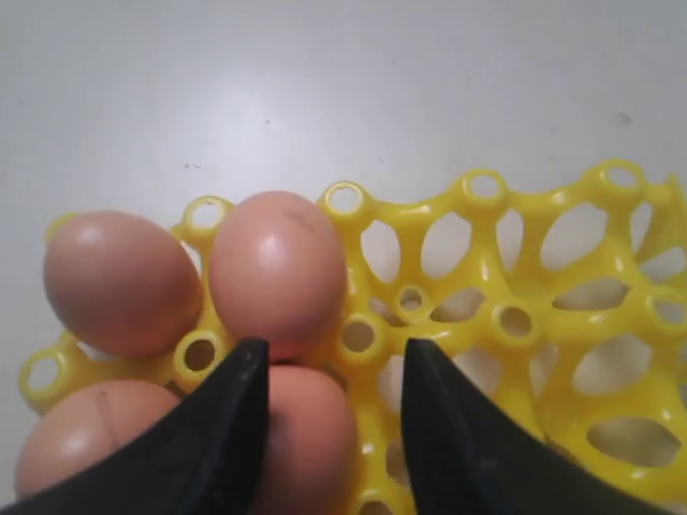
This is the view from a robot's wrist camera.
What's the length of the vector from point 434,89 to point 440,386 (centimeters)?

Around 20.4 cm

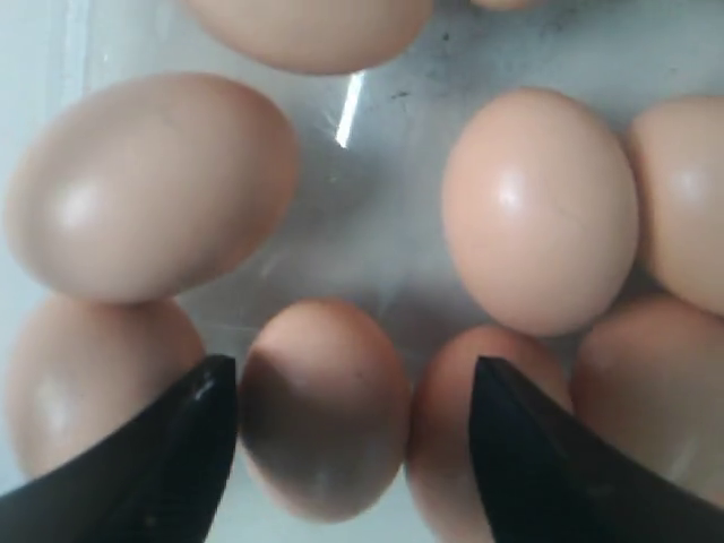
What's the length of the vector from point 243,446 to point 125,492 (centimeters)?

Around 5.6 cm

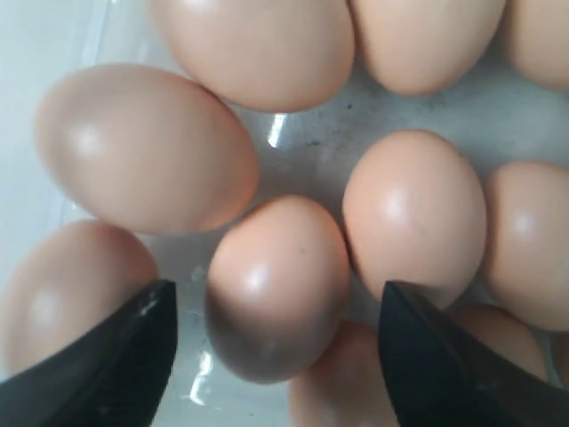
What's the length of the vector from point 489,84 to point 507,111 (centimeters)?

Around 1.2 cm

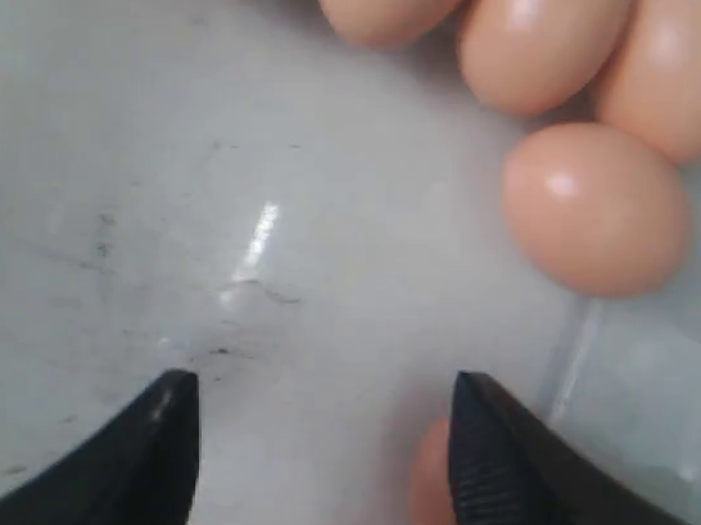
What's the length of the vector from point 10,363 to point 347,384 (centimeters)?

Around 9.0 cm

